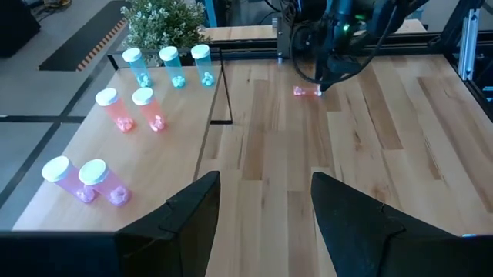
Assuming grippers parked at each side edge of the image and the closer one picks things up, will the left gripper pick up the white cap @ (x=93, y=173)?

yes

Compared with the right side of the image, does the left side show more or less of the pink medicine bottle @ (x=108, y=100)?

more

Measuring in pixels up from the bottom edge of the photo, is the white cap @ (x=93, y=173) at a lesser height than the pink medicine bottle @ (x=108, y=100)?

yes

